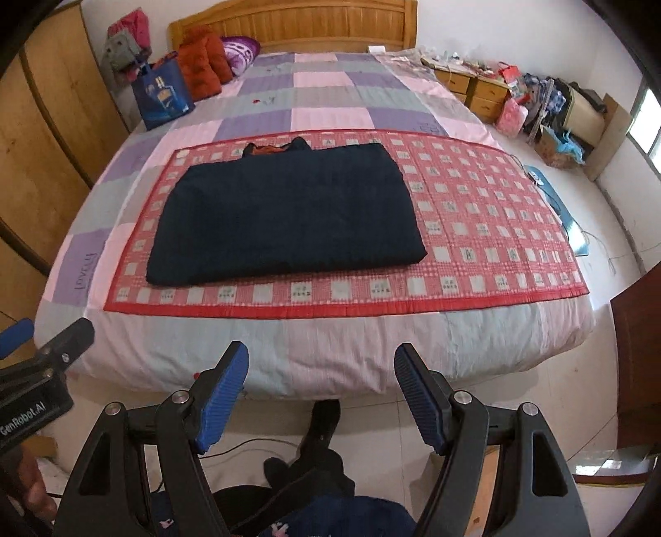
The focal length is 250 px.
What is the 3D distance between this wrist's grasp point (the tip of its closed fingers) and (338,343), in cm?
34.1

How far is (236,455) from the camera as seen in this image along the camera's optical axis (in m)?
0.723

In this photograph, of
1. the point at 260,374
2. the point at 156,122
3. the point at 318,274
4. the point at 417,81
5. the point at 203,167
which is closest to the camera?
the point at 260,374

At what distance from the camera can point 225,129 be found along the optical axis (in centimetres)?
83.9

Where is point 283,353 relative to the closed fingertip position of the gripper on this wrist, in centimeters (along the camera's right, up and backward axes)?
(-7.8, -9.9, -32.0)

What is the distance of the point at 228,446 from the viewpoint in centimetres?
74.3

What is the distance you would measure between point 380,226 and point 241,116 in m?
0.846

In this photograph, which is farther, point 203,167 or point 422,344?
point 203,167

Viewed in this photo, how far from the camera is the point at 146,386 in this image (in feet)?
1.492

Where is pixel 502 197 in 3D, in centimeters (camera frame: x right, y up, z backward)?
(59.9, 27.8, -66.8)

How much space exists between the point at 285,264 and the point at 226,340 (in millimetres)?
188

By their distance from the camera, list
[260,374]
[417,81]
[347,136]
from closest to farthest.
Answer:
[260,374] < [347,136] < [417,81]

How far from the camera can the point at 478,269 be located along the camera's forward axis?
53.6 centimetres

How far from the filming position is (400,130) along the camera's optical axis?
0.815 meters

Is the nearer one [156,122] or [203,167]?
[203,167]

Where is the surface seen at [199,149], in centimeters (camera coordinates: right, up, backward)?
(-47.3, 49.0, -77.6)

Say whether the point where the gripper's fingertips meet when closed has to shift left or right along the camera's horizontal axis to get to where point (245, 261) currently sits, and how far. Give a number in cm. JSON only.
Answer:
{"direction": "left", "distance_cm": 15.7}

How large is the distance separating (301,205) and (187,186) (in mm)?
342

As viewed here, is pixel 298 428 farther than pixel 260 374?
Yes

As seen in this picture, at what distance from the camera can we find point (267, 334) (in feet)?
1.512

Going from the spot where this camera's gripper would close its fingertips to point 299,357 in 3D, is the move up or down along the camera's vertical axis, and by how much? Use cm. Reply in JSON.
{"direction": "down", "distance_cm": 10.6}

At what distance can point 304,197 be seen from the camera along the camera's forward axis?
0.541 m

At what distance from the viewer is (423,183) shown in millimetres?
666

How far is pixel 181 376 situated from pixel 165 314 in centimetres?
14.0

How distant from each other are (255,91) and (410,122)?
826 millimetres

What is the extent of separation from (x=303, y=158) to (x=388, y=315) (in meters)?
0.454

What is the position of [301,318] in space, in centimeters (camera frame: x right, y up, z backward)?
(-4.5, -7.4, -47.8)
